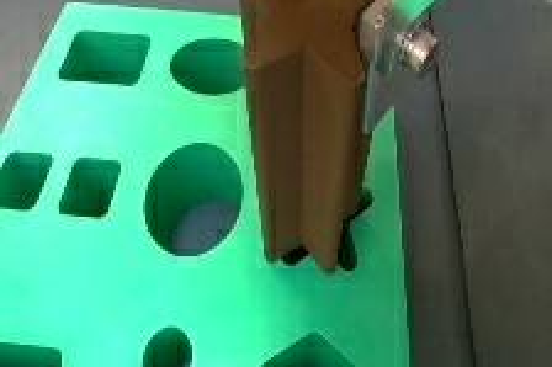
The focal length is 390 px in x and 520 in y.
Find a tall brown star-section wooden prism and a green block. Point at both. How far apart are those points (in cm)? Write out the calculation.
Tall brown star-section wooden prism: pixel (306, 80), depth: about 12.0 cm
Green block: pixel (104, 156), depth: about 21.5 cm
Difference across the image: about 11.6 cm
Depth difference = 21.5 - 12.0 = 9.5 cm
Distance = sqrt(difference across the image^2 + depth difference^2) = sqrt(11.6^2 + 9.5^2) = 15.0 cm
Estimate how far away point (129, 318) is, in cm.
17.7
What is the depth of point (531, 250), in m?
0.21
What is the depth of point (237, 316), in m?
0.18
